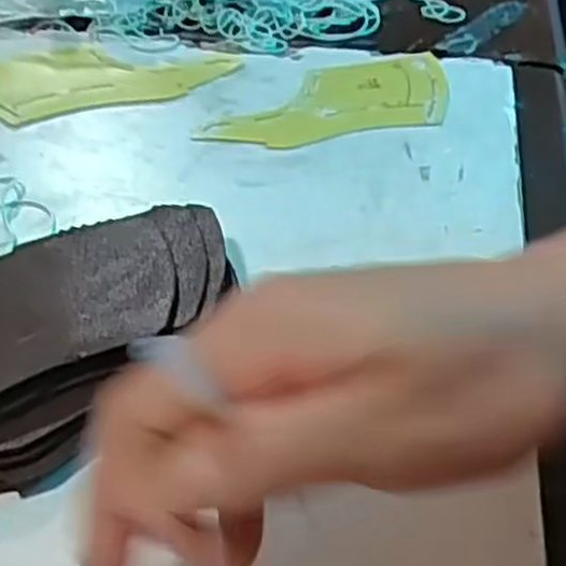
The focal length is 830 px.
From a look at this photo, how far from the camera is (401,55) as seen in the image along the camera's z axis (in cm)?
50.9

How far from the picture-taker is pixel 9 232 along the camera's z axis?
15.51 inches

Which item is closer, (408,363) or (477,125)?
(408,363)

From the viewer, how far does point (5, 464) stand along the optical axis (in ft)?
0.945

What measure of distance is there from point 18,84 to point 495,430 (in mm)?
394

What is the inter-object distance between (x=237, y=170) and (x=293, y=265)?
0.073 meters

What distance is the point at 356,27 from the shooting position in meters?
0.543

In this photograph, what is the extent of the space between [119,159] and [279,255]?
0.108 m

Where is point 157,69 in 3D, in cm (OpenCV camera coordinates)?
(-7.5, -12.8, 49.9)

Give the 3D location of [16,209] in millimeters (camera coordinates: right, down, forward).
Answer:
(-131, -36, 405)

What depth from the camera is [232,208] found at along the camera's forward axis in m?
0.407

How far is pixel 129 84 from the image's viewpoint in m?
0.487

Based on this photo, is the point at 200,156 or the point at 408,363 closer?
the point at 408,363

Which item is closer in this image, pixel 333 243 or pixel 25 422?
pixel 25 422

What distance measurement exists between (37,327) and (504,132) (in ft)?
0.883

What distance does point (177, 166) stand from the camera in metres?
0.429

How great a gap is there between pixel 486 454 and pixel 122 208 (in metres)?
0.269

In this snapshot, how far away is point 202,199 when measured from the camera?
0.412 m

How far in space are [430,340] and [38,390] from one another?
0.563ft

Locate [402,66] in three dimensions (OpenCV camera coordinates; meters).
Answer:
(0.071, -0.128, 0.498)

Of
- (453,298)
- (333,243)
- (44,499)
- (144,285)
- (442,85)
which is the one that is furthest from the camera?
(442,85)

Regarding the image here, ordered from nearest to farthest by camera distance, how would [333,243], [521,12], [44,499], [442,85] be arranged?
1. [44,499]
2. [333,243]
3. [442,85]
4. [521,12]

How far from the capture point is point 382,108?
0.467 metres
